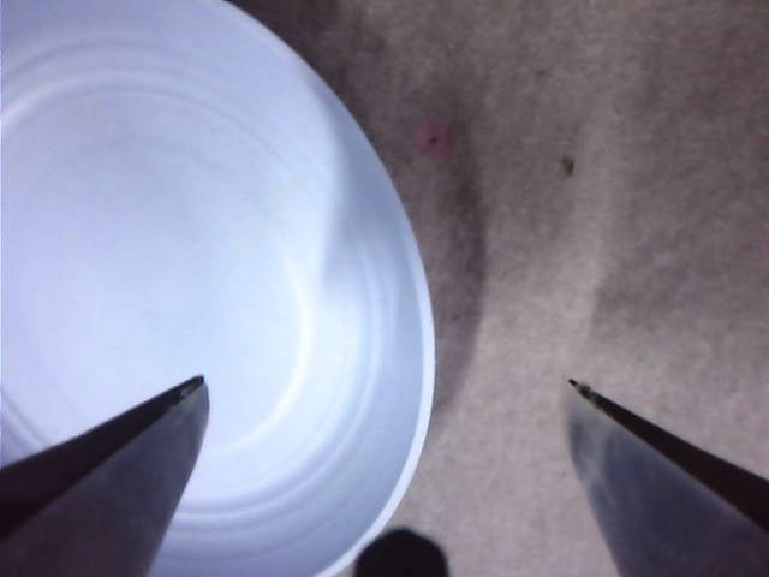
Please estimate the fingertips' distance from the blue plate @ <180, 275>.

9.5 centimeters

